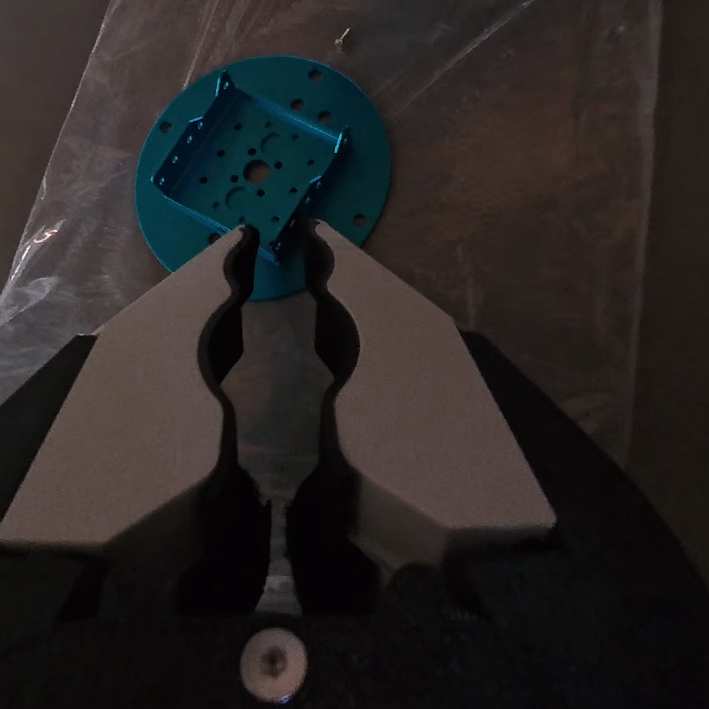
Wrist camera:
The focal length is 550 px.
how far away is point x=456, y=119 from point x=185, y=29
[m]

0.097 m

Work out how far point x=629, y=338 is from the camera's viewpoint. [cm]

14.7 cm

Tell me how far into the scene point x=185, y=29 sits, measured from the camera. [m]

0.169 m

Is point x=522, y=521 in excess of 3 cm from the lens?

yes

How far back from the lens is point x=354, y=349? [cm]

9.4 cm

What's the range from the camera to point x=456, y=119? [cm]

15.8 cm

